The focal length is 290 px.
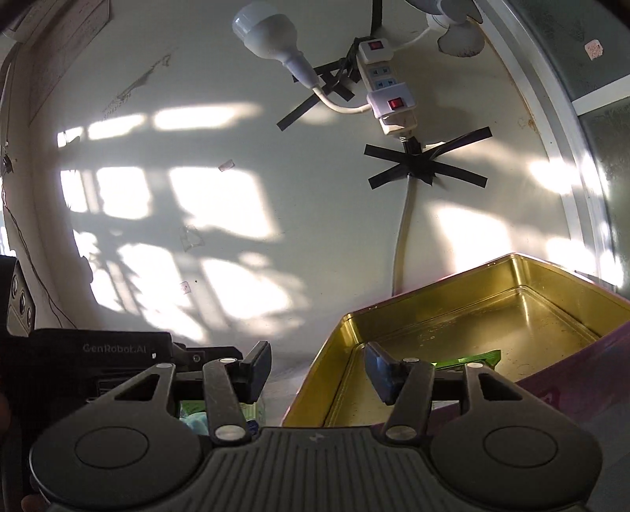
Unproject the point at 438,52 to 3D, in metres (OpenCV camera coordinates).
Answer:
(0.201, -0.378, 0.352)

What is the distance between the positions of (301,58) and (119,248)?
0.549 m

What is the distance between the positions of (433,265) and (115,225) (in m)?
0.670

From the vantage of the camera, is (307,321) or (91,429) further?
(307,321)

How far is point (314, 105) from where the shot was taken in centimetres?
41.8

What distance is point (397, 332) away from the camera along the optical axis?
43.1 centimetres

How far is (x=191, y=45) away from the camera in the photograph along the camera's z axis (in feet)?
1.378

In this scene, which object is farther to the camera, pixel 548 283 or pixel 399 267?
pixel 399 267

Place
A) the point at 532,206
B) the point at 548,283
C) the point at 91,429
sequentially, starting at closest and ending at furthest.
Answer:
the point at 91,429, the point at 548,283, the point at 532,206

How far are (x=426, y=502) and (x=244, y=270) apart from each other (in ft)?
1.622

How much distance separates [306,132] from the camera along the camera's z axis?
16.96 inches

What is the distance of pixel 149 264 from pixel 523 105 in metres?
0.789

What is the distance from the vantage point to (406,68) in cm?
36.9

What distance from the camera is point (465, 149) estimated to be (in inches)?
15.24

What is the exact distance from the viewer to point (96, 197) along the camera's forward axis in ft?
1.772

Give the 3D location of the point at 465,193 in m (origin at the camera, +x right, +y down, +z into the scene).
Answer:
(0.230, -0.129, 0.404)

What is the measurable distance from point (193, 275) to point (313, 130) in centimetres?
34.8

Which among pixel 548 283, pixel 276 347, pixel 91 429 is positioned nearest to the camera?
pixel 91 429

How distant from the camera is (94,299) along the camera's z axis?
0.615m

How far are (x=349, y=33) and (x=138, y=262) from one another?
625mm

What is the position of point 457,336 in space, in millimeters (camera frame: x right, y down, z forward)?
(183, 80, 348)

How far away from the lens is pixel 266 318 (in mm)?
517

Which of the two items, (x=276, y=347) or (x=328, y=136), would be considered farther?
(x=276, y=347)
